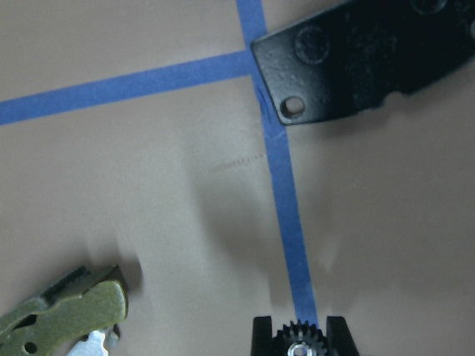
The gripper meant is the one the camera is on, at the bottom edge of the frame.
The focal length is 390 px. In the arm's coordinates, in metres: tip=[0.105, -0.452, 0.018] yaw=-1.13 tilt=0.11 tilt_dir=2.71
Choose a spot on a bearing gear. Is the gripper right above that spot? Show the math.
Bearing gear: pixel (301, 343)
Spot straight below the gripper: (298, 340)
Gap right in the image ≈ 0.001 m
Gap up in the image ≈ 0.004 m
Image right, in the arm's axes = (cos(yaw), sin(yaw)) = (cos(-1.13), sin(-1.13)) = (0.427, -0.904)
Image up, in the arm's axes = (-sin(yaw), cos(yaw)) = (0.904, 0.427)
Move = gap right · image right + gap up · image up = 0.001 · (0.427, -0.904) + 0.004 · (0.904, 0.427) = (0.004, 0.001) m
New position = tip + move = (0.105, -0.452) + (0.004, 0.001) = (0.109, -0.451) m
Distance to move = √(0.004² + 0.001²) = 0.004 m
Lined up (within 0.02 m)? 0.004 < 0.02, so yes
